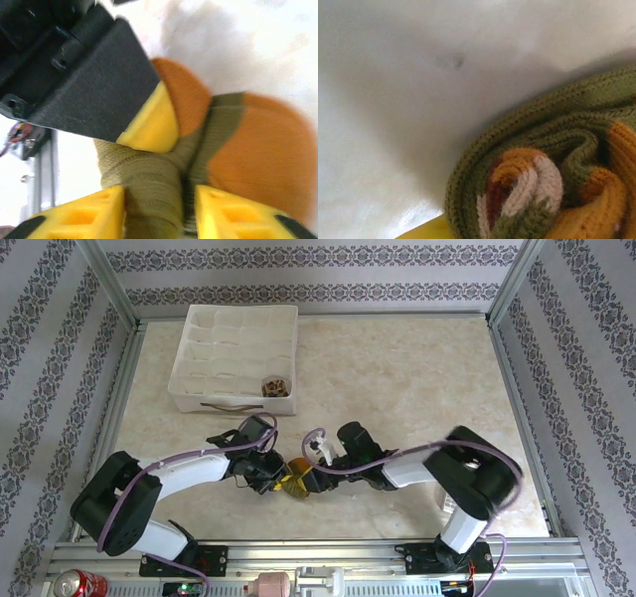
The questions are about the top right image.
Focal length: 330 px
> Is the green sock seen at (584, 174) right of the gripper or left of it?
right
